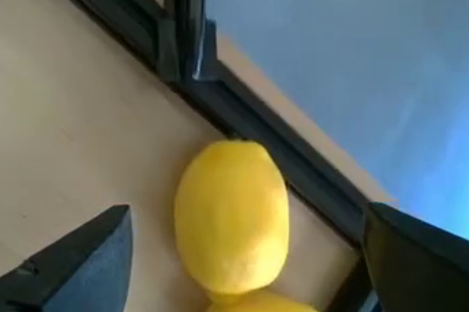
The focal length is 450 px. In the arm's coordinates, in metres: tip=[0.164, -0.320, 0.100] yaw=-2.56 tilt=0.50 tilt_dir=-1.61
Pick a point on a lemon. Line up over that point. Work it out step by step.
Lemon: at (232, 195)
Spot straight below the gripper: (158, 198)
Error right in the image ≈ 0.025 m
Error up in the image ≈ 0.003 m
Image right, in the arm's axes = (cos(yaw), sin(yaw)) = (cos(-2.56), sin(-2.56)) = (-0.836, -0.549)
Image up, in the arm's axes = (-sin(yaw), cos(yaw)) = (0.549, -0.836)
Move = error right × image right + error up × image up = 0.025 × (-0.836, -0.549) + 0.003 × (0.549, -0.836) = (-0.019, -0.016) m
Goal = tip + move = (0.164, -0.320) + (-0.019, -0.016) = (0.145, -0.336) m
Distance to move = √((-0.019)² + (-0.016)²) = 0.025 m
Lined up to begin with (within 0.02 m)? 0.025 ≥ 0.02, so no
